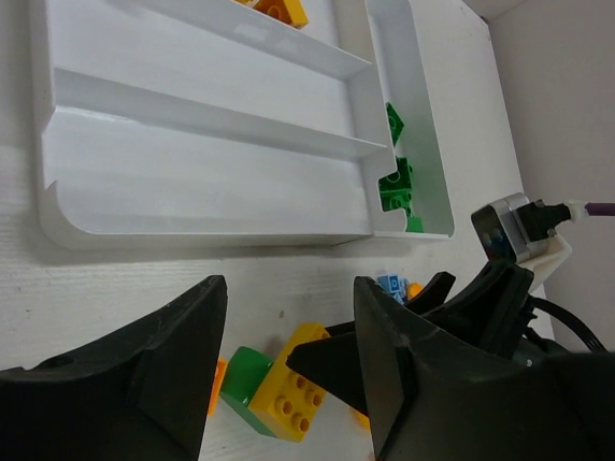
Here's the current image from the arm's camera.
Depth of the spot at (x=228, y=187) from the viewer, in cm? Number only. 28
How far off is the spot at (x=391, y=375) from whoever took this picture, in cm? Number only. 9
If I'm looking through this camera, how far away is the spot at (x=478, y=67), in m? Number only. 0.69
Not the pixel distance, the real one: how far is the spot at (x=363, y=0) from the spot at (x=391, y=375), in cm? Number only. 39
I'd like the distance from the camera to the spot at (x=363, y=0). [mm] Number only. 388
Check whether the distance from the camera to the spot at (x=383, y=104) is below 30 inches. yep
